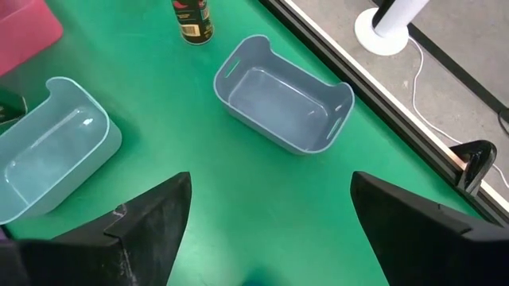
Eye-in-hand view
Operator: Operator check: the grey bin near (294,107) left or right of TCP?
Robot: right
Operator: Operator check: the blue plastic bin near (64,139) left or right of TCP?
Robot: left
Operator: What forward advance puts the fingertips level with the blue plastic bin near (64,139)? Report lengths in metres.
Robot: 0.214
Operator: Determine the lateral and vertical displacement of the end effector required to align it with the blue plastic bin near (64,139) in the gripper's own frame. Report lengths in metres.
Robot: left: 0.255, down: 0.057
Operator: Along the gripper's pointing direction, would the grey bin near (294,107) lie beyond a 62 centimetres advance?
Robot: No.
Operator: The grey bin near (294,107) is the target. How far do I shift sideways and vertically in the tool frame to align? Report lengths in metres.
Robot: right: 0.046, down: 0.026
